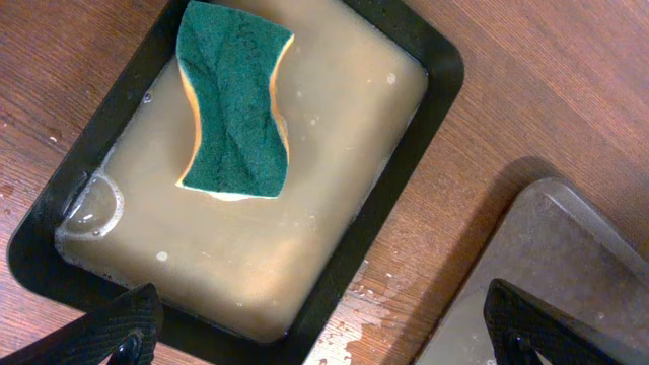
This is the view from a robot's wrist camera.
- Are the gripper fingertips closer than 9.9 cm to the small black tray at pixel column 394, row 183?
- nope
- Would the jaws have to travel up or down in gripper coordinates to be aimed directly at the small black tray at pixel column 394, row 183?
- down
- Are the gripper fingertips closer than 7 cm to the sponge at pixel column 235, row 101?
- nope
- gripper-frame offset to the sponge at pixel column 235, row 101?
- 5.6 cm left / 2.8 cm up / 13.6 cm forward
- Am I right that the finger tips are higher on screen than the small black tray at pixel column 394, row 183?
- nope
